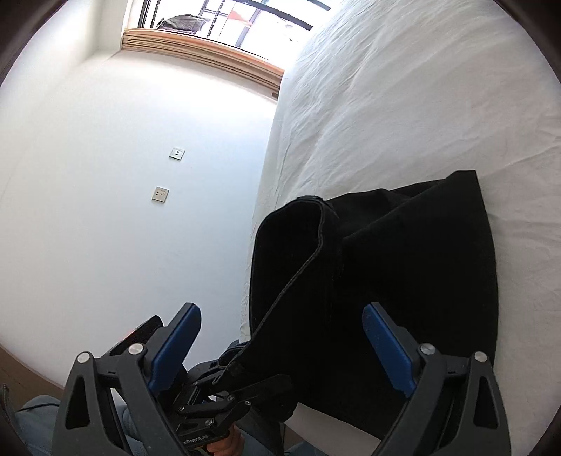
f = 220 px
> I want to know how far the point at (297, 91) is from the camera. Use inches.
21
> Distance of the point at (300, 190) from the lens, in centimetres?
37
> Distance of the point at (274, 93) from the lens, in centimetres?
175
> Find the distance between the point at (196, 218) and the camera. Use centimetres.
120
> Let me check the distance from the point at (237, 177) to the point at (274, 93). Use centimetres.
112
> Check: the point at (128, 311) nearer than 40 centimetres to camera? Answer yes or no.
no
